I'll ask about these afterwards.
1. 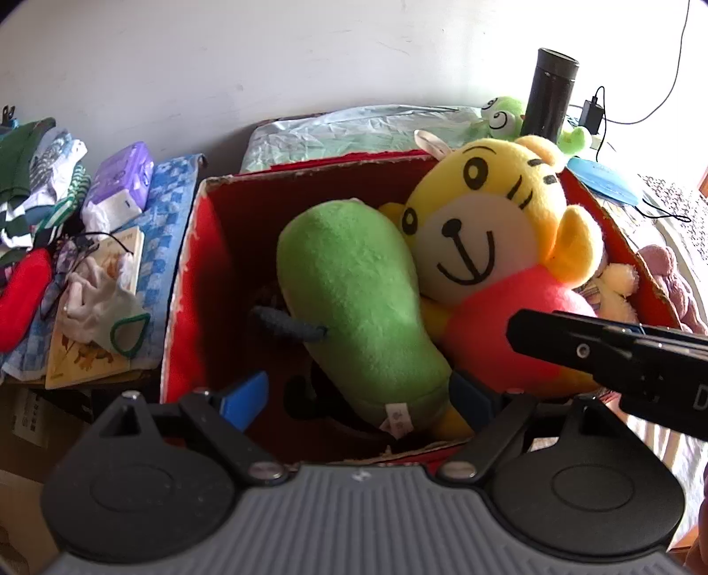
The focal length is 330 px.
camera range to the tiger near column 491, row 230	6.3 inches.
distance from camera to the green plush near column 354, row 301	5.9 inches.
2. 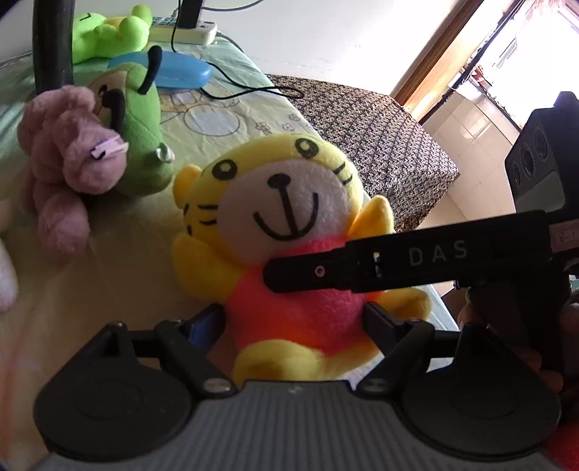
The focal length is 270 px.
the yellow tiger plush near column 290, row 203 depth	5.6 inches.
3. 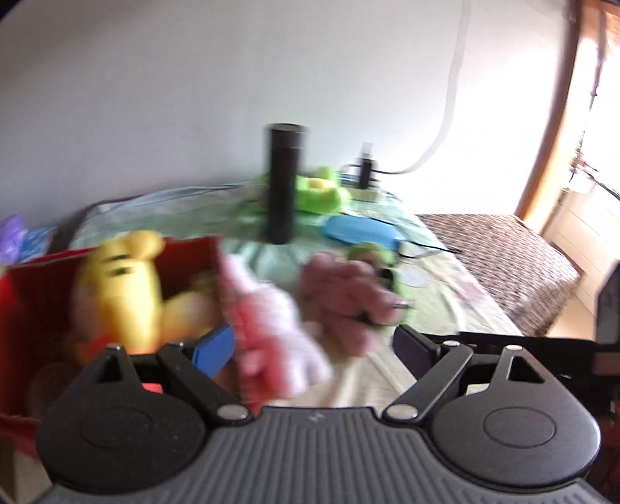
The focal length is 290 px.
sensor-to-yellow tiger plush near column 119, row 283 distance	6.9 inches.
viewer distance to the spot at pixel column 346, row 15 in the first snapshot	15.9 inches.
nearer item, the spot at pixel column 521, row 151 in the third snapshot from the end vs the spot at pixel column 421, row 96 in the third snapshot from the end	The spot at pixel column 521, row 151 in the third snapshot from the end.
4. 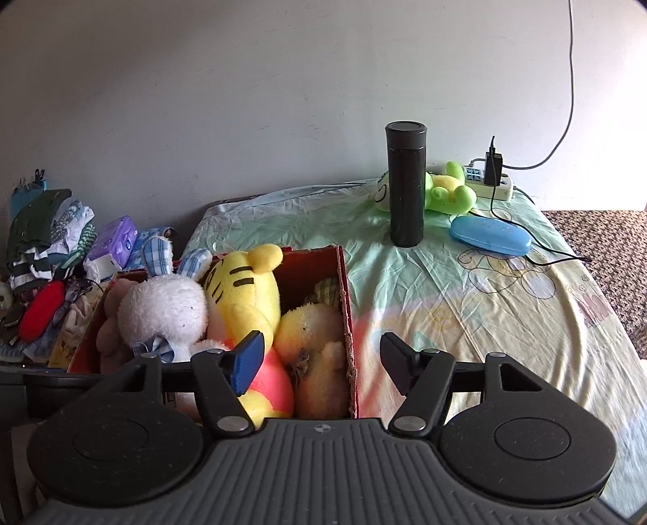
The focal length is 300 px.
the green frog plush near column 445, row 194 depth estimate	19.7 inches.
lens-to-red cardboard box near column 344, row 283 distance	10.8 inches.
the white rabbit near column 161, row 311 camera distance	7.7 inches.
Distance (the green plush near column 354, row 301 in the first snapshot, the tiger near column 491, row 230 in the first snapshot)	3.2 inches.
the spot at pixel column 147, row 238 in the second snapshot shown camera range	6.7 inches.
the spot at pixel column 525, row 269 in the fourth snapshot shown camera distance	16.4 inches.
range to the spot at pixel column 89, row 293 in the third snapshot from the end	5.2 inches.
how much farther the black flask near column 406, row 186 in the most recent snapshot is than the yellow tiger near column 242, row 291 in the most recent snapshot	7.6 inches.
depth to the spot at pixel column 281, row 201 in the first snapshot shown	8.8 inches.
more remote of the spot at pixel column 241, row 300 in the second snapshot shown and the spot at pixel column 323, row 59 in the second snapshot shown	The spot at pixel column 323, row 59 in the second snapshot shown.
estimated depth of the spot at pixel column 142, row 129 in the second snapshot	5.7 inches.
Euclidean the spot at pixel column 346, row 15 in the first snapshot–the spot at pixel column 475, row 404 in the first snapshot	23.2 inches.
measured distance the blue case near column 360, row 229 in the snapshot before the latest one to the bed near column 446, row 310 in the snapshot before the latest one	8.4 inches.
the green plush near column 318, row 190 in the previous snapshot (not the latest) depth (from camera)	21.4 inches.
